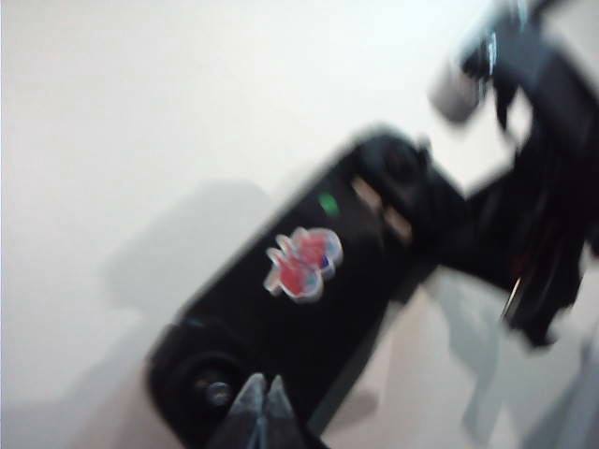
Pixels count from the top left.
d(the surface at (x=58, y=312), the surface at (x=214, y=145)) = 12 cm
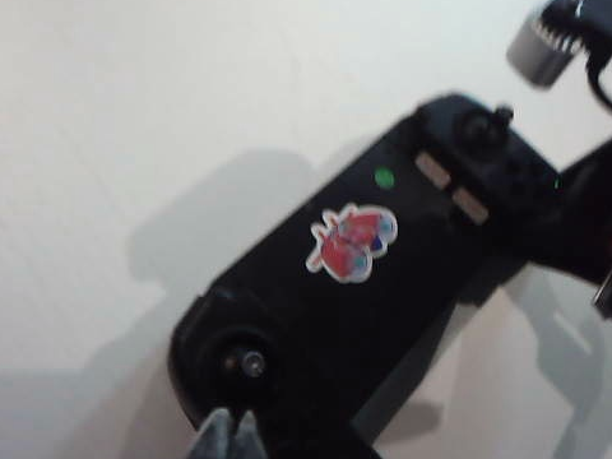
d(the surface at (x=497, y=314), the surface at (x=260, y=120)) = 16 cm
